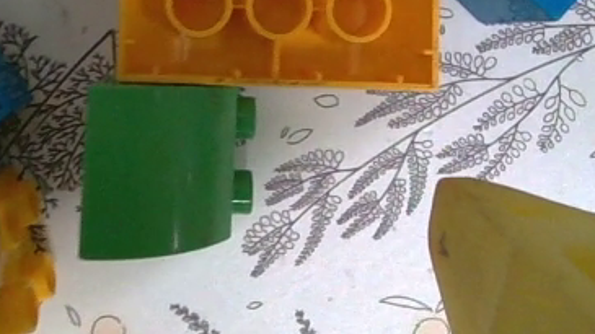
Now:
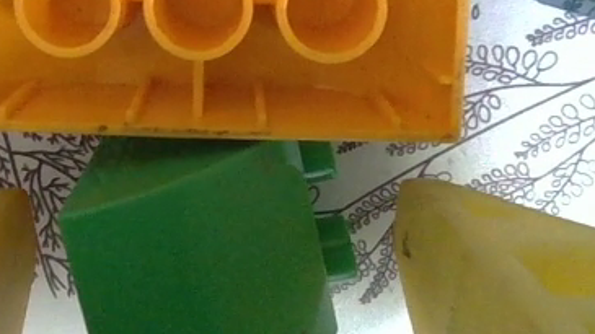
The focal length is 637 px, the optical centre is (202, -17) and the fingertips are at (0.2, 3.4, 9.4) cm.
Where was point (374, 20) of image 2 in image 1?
[384, 16]
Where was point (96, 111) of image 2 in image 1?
[212, 73]
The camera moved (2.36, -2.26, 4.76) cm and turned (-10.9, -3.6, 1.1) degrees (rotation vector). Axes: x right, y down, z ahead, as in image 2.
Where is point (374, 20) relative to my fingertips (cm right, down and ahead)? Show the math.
Match in image 1: (384, 16)
Lens distortion: small
Corrected for the turn = (384, 16) rotated by (10.9, 3.6, -1.1) degrees = (430, -110)
Disparity in y = -110 - 20 = -130 px
Pixels from centre = -110 - (-17) = -93 px
Depth = (focal length × move down - pixels from centre × move ahead) / disparity = (637 × (-2.26) - (-93) × 4.76) / (-130) = (-1439.62 - (-442.68)) / (-130) = -996.94 / (-130) = 7.7 cm
Right of the camera = (x - centre x) × depth / focal length = (374 - 202) × 7.7 / 637 = 2.1 cm
Down from the camera = (y - centre y) × depth / focal length = (20 - (-17)) × 7.7 / 637 = 0.4 cm
Offset = (right, down, depth) - fingertips = (2.1, 0.4, 7.7) - (0.2, 3.4, 9.4) = (1.9, -3.0, -1.7) cm
Between the fingers? no
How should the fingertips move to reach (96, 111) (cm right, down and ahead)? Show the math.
Match in image 1: (212, 73)
Lens distortion: small
Corrected for the turn = (212, 73) rotated by (10.9, 3.6, -1.1) degrees = (253, -49)
Disparity in y = -49 - 111 = -160 px
Pixels from centre = -49 - (-17) = -32 px
Depth = (focal length × move down - pixels from centre × move ahead) / disparity = (637 × (-2.26) - (-32) × 4.76) / (-160) = (-1439.62 - (-152.32)) / (-160) = -1287.3 / (-160) = 8.0 cm
Right of the camera = (x - centre x) × depth / focal length = (96 - 202) × 8.0 / 637 = -1.3 cm
Down from the camera = (y - centre y) × depth / focal length = (111 - (-17)) × 8.0 / 637 = 1.6 cm
Offset = (right, down, depth) - fingertips = (-1.3, 1.6, 8.0) - (0.2, 3.4, 9.4) = (-1.5, -1.8, -1.4) cm
Between the fingers? no
